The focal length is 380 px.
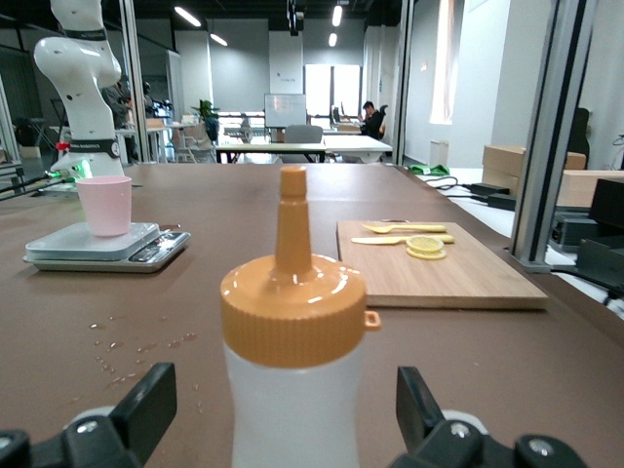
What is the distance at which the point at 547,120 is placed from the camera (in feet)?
1.68

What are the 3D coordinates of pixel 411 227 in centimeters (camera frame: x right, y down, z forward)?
(17.7, -1.5, 68.6)

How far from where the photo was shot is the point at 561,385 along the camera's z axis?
0.32 metres

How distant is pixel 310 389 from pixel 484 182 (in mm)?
1303

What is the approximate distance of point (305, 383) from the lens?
12.2 cm

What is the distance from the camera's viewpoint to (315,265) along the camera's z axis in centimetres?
13.8

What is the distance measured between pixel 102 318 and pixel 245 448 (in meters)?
0.35

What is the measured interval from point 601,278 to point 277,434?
1.838ft

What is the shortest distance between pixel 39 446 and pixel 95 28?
1.19 m

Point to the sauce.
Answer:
(291, 362)

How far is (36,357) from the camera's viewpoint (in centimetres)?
35.0

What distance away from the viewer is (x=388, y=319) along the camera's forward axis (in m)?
0.42

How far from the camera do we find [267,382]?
0.12 meters

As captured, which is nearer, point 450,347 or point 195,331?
point 450,347

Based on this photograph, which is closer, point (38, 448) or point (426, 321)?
point (38, 448)

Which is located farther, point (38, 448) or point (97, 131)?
point (97, 131)

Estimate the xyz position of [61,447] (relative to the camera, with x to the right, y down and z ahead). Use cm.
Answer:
(-6.6, 5.5, 9.8)

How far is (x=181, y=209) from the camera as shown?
0.91 meters
